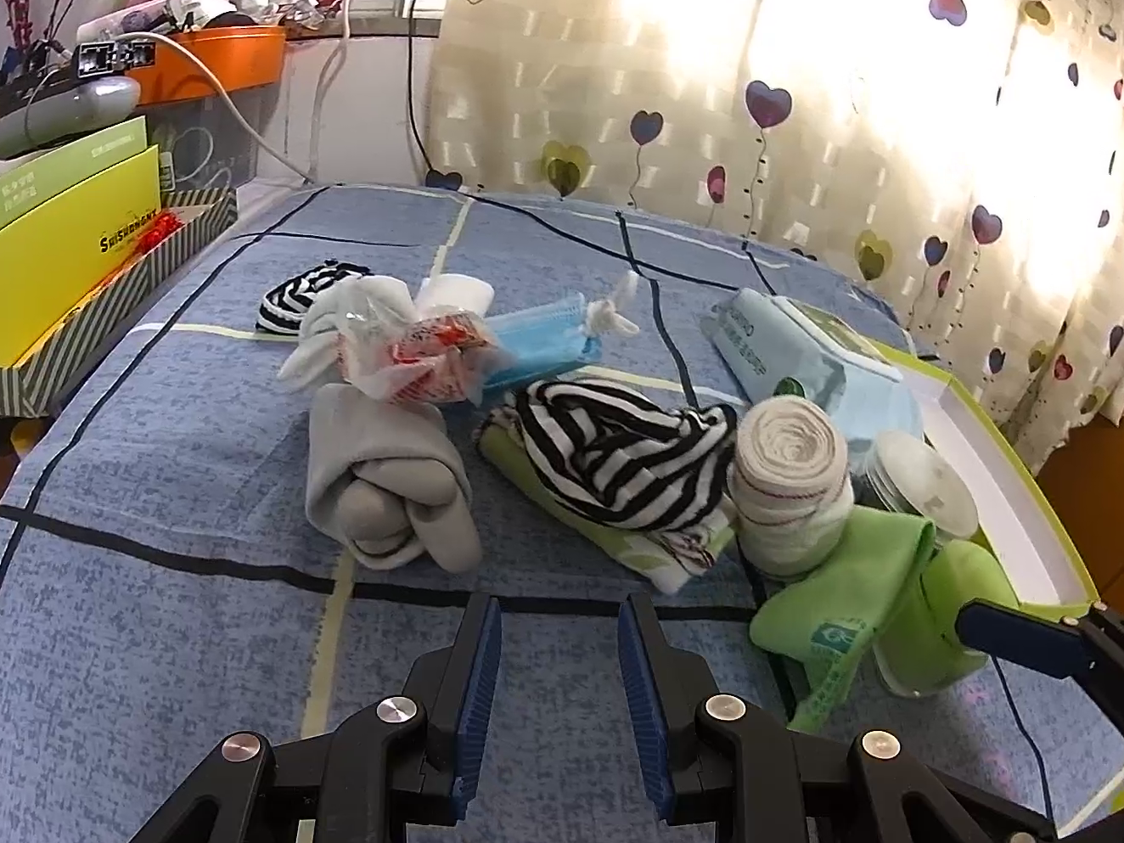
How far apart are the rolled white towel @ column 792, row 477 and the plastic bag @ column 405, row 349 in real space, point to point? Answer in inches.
About 5.7 inches, straight-line.
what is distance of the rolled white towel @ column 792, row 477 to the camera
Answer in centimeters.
It's about 16.6 centimeters away.
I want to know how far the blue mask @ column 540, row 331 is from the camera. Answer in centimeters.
The blue mask @ column 540, row 331 sits about 21.4 centimeters away.
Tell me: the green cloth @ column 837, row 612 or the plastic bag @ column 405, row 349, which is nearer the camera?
The green cloth, by the look of it.
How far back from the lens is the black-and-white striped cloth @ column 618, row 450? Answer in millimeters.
Estimated at 178 millimeters.
